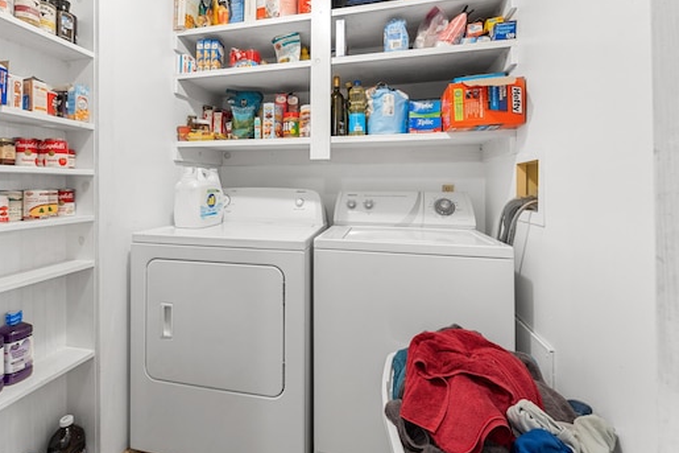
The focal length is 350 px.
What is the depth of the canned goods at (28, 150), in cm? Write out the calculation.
Edge pixels: (26, 138), (26, 166)
True size ≈ 10.6 cm
Size in pixels = 166 - 138 = 28 px
Depth = focal length × true size / size in pixels = 350 × 10.6 / 28 = 132.5 cm
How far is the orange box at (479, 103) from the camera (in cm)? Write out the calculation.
Edge pixels: (441, 105), (527, 101)
True size ≈ 35.7 cm
Size in pixels = √((527 - 441)² + (105 - 101)²) = 86 px
Depth = focal length × true size / size in pixels = 350 × 35.7 / 86 = 145.3 cm
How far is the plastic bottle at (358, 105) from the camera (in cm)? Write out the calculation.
Edge pixels: (357, 81), (357, 135)
True size ≈ 29.1 cm
Size in pixels = 135 - 81 = 54 px
Depth = focal length × true size / size in pixels = 350 × 29.1 / 54 = 188.6 cm
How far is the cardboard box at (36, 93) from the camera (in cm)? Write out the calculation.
Edge pixels: (33, 76), (33, 111)
True size ≈ 13.2 cm
Size in pixels = 111 - 76 = 35 px
Depth = focal length × true size / size in pixels = 350 × 13.2 / 35 = 132.0 cm
